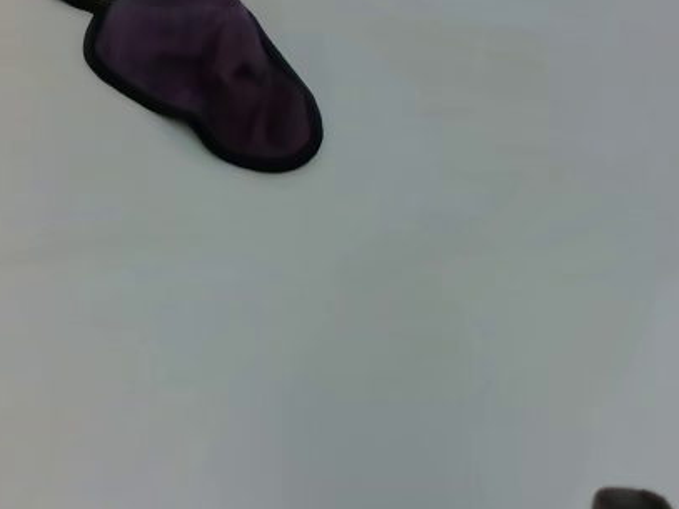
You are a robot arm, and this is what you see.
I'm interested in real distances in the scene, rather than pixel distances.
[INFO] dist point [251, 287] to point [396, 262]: 3.3 inches
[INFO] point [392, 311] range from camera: 21.8 inches
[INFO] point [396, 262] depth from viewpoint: 22.5 inches
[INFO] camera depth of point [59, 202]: 22.6 inches
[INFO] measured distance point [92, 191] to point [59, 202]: 0.8 inches
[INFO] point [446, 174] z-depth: 24.1 inches
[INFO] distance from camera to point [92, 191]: 22.9 inches
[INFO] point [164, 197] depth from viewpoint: 23.0 inches
